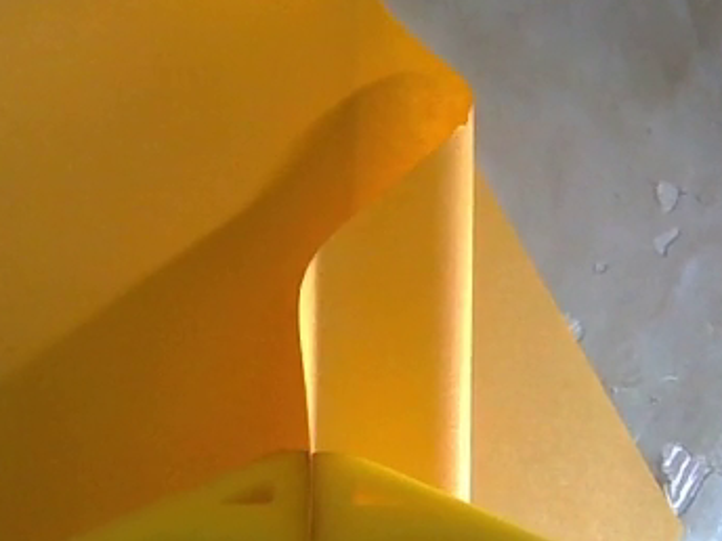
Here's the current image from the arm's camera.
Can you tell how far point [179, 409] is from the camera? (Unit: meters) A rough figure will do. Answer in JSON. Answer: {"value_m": 0.10}
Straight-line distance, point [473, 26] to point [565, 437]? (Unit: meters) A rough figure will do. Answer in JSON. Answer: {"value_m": 0.07}
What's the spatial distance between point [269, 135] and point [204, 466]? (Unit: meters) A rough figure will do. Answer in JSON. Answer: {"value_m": 0.05}
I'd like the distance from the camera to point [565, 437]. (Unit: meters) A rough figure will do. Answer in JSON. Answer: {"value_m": 0.15}
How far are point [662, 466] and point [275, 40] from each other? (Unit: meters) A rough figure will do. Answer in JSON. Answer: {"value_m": 0.11}
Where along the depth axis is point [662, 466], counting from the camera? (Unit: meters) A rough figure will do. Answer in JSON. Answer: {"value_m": 0.17}
